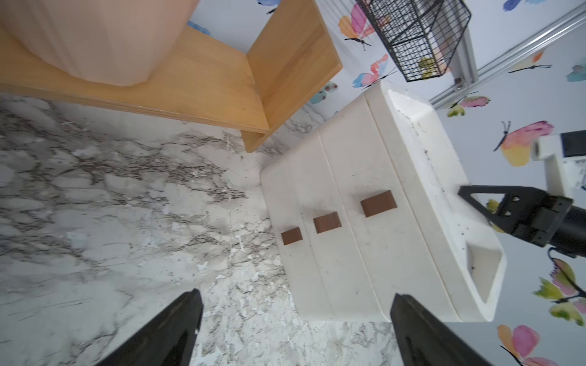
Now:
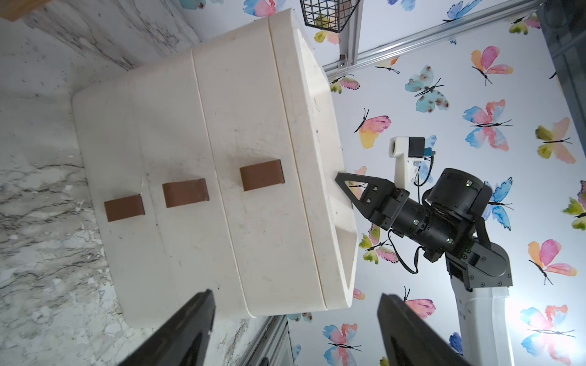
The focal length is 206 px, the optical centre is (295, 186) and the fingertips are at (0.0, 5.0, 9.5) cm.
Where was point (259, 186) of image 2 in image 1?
[377, 212]
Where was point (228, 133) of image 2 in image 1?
[348, 178]
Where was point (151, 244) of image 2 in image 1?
[309, 260]
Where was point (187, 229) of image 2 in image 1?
[329, 248]
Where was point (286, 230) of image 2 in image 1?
[405, 245]
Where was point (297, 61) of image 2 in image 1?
[391, 116]
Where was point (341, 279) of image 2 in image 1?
[469, 290]
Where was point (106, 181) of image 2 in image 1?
[280, 220]
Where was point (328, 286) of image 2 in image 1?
[456, 296]
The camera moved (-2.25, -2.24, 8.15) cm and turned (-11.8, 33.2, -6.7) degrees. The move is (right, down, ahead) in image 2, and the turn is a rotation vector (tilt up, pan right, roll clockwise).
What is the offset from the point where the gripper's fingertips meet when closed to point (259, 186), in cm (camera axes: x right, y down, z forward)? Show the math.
Match in image 1: (377, 212)
Lens distortion: small, but non-square pixels can throw off triangulation
Estimated depth ≈ 17.2 cm
Right of the camera = (x − centre x) × depth ÷ focal length = (259 − 295) × 17.2 ÷ 206 = -3.0 cm
Down from the camera = (y − centre y) × depth ÷ focal length = (186 − 186) × 17.2 ÷ 206 = 0.0 cm
Offset = (right, down, depth) − fingertips = (-3.0, 0.0, 17.2) − (0.0, 5.0, 9.5) = (-3.0, -5.0, 7.7) cm
Between the fingers? no
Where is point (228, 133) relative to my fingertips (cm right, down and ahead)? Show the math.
Match in image 1: (348, 178)
Lens distortion: small
Corrected for the turn = (348, 178) rotated by (11.8, -33.2, 6.7) degrees = (228, 132)
Shift in y = 132 − 133 = -1 px, too small to triangulate
Estimated depth ≈ 17.8 cm
Right of the camera ≈ -5.9 cm
Down from the camera ≈ -4.3 cm
Offset = (right, down, depth) − fingertips = (-5.9, -4.3, 17.8) − (0.0, 5.0, 9.5) = (-5.9, -9.3, 8.3) cm
Between the fingers? no
